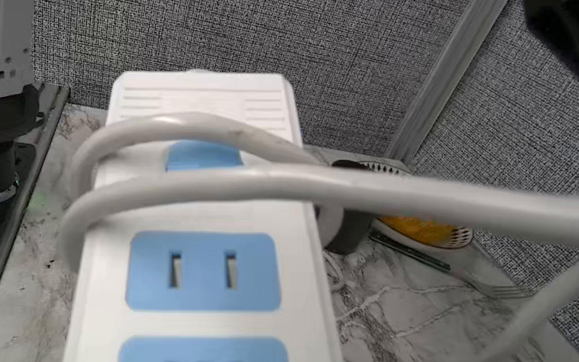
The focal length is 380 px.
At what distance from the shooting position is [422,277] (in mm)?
622

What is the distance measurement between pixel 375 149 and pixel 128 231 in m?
0.928

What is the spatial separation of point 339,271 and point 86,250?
498 millimetres

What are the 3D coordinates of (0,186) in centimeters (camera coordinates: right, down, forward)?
(-33.1, 0.6, 38.0)

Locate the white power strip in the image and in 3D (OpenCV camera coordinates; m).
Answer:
(203, 298), at (-0.018, 0.023, 0.078)

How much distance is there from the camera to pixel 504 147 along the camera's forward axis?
792mm

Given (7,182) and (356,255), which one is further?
(356,255)

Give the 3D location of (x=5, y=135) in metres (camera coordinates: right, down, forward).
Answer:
(-0.292, -0.045, 0.341)

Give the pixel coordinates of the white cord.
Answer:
(439,196)

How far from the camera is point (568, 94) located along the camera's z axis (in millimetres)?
718

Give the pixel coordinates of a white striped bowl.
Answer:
[459, 239]

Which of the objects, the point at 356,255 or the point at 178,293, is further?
the point at 356,255

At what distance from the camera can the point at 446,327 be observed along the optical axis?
55.6cm

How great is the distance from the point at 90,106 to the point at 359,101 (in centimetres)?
57.6

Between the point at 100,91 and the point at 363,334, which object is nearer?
the point at 363,334

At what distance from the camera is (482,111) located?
2.773ft

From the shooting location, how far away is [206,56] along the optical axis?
738 millimetres

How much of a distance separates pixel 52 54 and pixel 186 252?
0.740 m

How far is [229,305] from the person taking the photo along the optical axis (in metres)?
0.079

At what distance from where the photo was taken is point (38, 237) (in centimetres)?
38.9
